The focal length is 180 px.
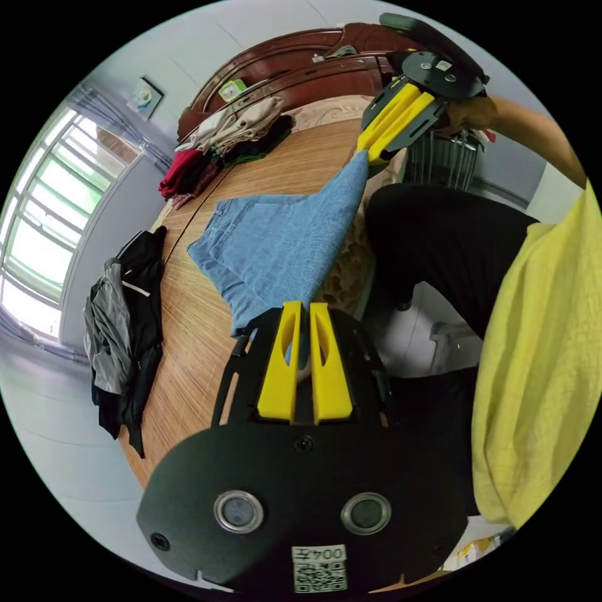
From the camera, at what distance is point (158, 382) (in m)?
0.535

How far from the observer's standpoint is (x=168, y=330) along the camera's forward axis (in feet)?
1.938

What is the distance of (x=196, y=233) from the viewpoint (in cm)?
72.5

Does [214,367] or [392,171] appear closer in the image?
[214,367]

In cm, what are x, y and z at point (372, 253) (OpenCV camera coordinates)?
(20.3, -15.6, 47.6)

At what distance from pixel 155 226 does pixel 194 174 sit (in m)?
0.861

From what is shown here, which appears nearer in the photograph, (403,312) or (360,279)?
(360,279)

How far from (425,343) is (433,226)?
28.98 inches

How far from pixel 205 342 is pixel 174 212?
1292 mm

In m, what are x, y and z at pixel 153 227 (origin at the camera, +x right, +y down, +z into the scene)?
(-1.449, -0.770, 1.262)

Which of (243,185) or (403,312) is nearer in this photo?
(243,185)

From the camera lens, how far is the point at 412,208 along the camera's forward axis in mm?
285

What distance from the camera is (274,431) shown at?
0.162 ft

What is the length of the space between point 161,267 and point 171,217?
631mm

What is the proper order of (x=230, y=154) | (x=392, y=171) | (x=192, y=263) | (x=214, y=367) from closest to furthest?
1. (x=214, y=367)
2. (x=392, y=171)
3. (x=192, y=263)
4. (x=230, y=154)

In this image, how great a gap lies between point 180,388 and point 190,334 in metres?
0.186

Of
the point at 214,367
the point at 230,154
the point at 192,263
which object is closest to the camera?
the point at 214,367

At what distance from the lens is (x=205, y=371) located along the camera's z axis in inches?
17.19

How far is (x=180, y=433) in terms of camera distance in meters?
0.417

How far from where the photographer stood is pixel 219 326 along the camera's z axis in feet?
1.524

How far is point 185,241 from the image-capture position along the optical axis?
755 millimetres

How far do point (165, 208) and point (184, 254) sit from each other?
123.4cm

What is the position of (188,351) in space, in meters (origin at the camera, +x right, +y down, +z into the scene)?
(-0.370, 0.145, 0.496)
